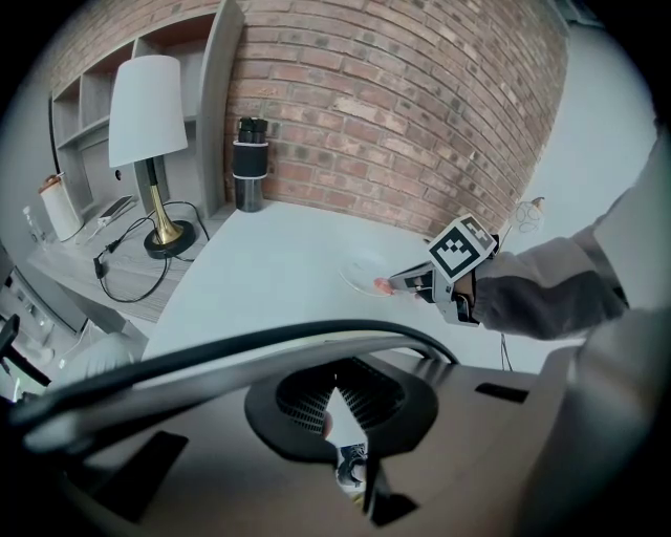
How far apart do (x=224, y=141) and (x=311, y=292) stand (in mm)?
527

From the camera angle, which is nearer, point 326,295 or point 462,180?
point 326,295

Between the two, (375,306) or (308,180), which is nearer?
(375,306)

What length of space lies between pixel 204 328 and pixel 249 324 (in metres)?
0.07

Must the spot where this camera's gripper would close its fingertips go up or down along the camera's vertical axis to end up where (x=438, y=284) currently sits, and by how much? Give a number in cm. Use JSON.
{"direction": "up", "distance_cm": 2.5}

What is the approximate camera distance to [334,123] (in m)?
0.37

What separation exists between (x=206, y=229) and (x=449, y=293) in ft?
1.80

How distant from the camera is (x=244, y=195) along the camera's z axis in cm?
38.4

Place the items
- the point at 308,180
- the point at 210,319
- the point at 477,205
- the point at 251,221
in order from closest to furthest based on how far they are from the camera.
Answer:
the point at 210,319 < the point at 251,221 < the point at 308,180 < the point at 477,205

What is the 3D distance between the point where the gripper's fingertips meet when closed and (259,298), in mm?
192

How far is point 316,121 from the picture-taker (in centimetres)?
35.9

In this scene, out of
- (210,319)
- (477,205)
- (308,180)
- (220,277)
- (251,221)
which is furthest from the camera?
(477,205)

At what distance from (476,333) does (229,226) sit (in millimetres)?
695

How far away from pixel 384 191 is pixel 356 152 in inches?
6.66

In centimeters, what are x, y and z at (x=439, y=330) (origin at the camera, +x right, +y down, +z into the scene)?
(22.5, 14.0, 29.2)

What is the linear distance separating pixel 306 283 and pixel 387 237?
1.191 feet

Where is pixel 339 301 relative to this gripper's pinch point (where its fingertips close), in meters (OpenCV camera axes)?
(-0.001, 0.013, 0.178)

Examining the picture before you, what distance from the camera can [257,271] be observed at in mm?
285

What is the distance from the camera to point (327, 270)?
0.34 meters

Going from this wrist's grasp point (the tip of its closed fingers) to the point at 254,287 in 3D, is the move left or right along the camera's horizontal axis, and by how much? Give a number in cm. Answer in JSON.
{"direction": "left", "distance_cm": 14.9}

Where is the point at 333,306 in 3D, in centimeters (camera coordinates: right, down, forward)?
(-0.3, 7.3, 27.7)

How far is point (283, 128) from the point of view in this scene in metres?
0.36

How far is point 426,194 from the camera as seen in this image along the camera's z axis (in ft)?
1.78

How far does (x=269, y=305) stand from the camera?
244 mm

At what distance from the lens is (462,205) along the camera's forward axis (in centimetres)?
57.8

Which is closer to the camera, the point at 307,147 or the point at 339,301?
the point at 339,301

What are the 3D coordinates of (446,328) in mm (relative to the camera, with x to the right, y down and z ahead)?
(249, 142, 301)
